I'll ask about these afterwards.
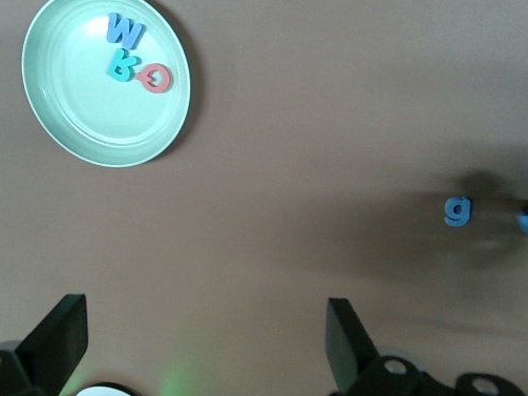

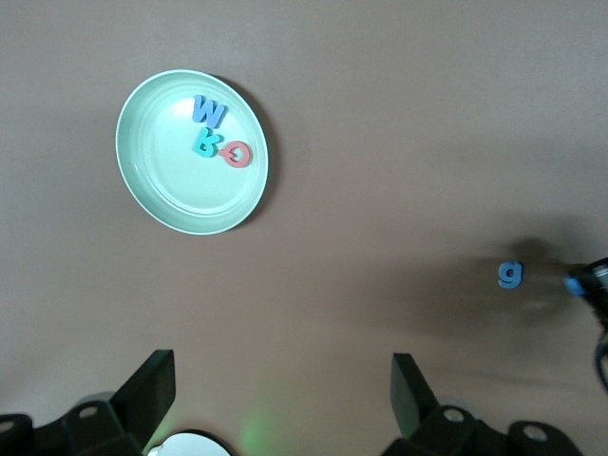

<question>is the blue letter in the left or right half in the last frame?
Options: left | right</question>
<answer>left</answer>
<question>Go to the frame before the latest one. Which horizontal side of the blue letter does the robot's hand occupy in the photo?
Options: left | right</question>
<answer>right</answer>
